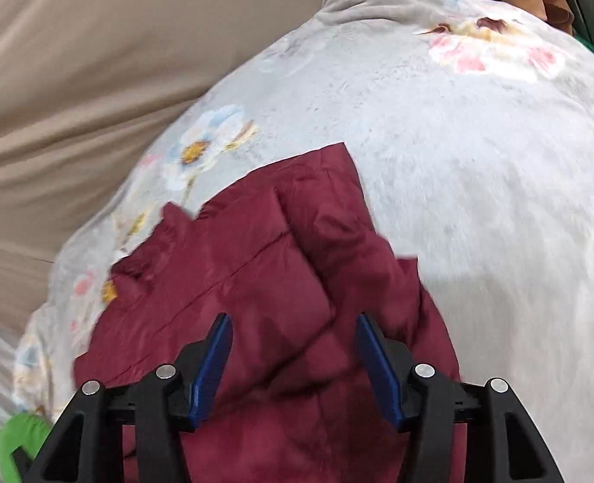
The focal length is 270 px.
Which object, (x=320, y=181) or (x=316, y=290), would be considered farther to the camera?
(x=320, y=181)

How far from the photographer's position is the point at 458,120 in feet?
0.584

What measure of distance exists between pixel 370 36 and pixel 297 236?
0.313 metres

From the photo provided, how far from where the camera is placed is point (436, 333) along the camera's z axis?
120 mm

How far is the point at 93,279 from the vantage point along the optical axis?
1.568 ft

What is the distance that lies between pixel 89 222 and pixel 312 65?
0.596 m

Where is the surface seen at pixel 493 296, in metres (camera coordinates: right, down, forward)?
(0.110, 0.029, 0.119)

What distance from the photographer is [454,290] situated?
135mm

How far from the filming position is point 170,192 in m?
0.361

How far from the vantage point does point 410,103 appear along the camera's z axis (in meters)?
0.213

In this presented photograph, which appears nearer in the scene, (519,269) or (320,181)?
(519,269)

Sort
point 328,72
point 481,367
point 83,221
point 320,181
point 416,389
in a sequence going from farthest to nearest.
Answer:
point 83,221, point 328,72, point 320,181, point 481,367, point 416,389

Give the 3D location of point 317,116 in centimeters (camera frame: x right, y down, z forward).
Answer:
(2.3, -13.8, 27.5)

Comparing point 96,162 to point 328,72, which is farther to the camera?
point 96,162

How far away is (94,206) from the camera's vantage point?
1.610 feet

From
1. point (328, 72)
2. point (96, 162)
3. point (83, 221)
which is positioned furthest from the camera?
point (83, 221)

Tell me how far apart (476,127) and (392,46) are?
0.178 meters

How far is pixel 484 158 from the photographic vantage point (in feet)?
0.504

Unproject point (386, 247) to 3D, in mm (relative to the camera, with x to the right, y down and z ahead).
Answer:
(50, 3, 146)

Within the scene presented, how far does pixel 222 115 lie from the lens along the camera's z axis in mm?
372

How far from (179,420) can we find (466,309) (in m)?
0.146

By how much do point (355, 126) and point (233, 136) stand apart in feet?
0.576
